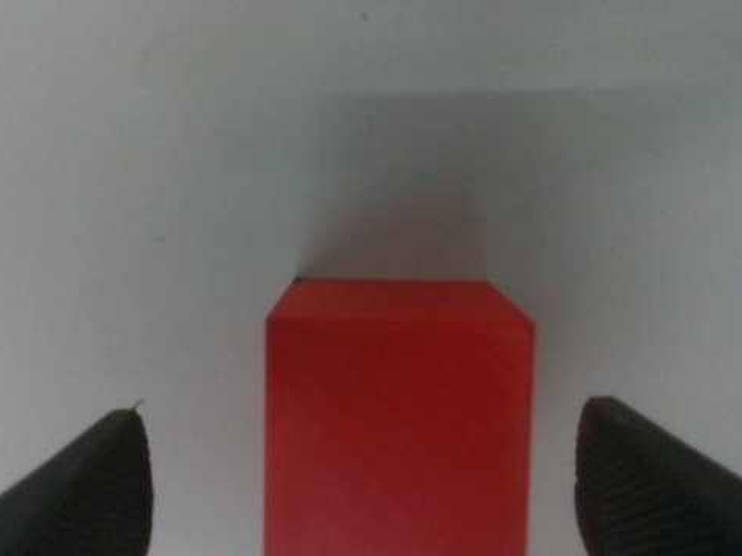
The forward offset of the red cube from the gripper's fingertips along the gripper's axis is 1.4 cm.
